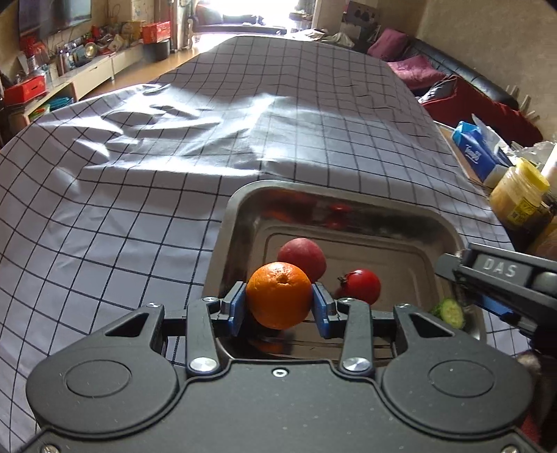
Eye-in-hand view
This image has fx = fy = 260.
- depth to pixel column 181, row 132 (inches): 14
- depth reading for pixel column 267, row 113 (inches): 15
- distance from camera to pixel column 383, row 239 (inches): 10
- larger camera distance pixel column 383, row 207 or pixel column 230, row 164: pixel column 230, row 164
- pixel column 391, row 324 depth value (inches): 4
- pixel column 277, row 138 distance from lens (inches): 13
